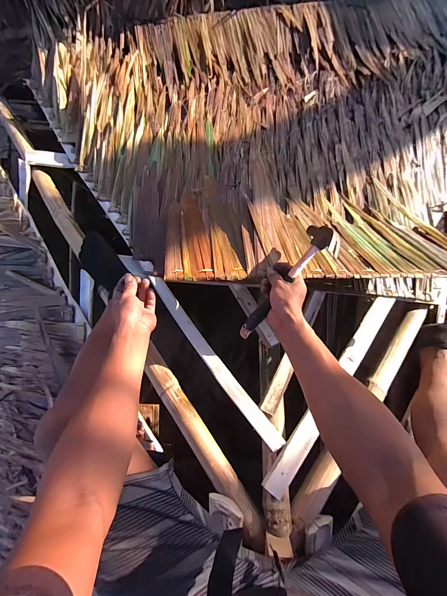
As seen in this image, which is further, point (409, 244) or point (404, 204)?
point (404, 204)

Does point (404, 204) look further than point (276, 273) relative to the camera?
Yes

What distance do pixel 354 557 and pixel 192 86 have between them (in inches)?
61.23

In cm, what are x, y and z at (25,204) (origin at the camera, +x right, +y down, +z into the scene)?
(-74.5, -35.1, 101.6)

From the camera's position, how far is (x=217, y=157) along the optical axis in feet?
3.12

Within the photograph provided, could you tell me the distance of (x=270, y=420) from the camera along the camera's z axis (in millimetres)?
593

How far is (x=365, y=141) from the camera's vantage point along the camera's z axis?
41.24 inches

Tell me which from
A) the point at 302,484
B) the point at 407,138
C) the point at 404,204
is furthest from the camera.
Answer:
the point at 407,138

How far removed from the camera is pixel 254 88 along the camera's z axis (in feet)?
3.93

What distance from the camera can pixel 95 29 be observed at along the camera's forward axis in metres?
1.25

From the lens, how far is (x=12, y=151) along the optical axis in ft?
4.29

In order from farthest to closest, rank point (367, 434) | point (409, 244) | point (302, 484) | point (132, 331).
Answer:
1. point (409, 244)
2. point (302, 484)
3. point (132, 331)
4. point (367, 434)

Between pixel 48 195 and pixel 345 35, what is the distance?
153.0 centimetres

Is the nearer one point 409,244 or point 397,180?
point 409,244

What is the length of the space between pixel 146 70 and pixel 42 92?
0.47m

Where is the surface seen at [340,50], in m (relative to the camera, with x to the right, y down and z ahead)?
(0.553, -1.169, 1.275)

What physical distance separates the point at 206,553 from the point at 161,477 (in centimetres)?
11.9

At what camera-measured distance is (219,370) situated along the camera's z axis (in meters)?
0.62

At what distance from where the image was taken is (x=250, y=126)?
106.5 cm

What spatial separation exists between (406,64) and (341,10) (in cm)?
44.0

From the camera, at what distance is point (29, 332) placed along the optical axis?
2.756 ft

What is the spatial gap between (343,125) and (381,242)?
68.4cm

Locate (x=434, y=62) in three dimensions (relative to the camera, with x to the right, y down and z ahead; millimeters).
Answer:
(975, -1088, 1248)
